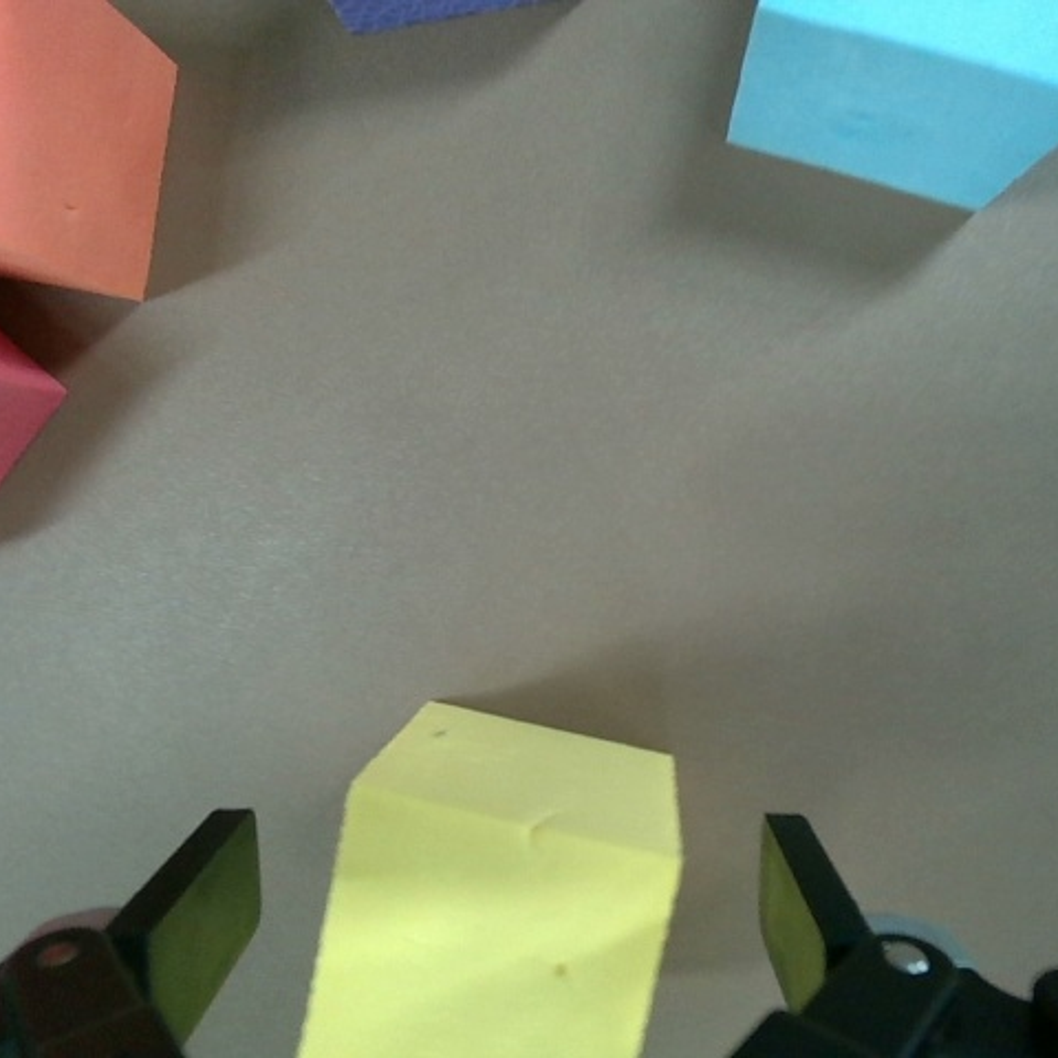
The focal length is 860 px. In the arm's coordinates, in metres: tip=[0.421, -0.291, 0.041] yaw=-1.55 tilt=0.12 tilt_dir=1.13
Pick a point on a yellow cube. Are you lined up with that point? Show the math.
Yellow cube: pixel (503, 904)
Going straight down, the gripper lands at: (508, 861)
Gap right in the picture ≈ 0.001 m
Gap up in the picture ≈ -0.003 m
Picture right, in the arm's axes = (cos(yaw), sin(yaw)) = (cos(-1.55), sin(-1.55)) = (0.021, -1.000)
Picture up, in the arm's axes = (-sin(yaw), cos(yaw)) = (1.000, 0.021)
Move = gap right × picture right + gap up × picture up = 0.001 × (0.021, -1.000) + (-0.003) × (1.000, 0.021) = (-0.003, -0.001) m
Goal = tip + move = (0.421, -0.291) + (-0.003, -0.001) = (0.418, -0.292) m
Distance to move = √((-0.003)² + (-0.001)²) = 0.003 m
Lined up (within 0.02 m)? 0.003 < 0.02, so yes
